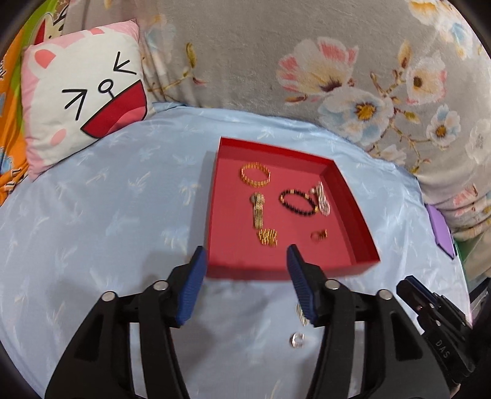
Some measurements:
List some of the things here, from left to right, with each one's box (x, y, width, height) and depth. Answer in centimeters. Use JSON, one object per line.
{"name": "red box", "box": [207, 138, 173, 142], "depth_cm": 28.7}
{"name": "gold jewelry", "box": [240, 162, 31, 26], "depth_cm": 36.5}
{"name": "gold jewelry", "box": [250, 192, 15, 37], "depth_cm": 30.0}
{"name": "gold jewelry", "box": [257, 229, 20, 18], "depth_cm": 26.5}
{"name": "gold jewelry", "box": [310, 229, 18, 12], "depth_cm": 28.7}
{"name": "gold jewelry", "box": [310, 182, 21, 34], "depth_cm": 32.9}

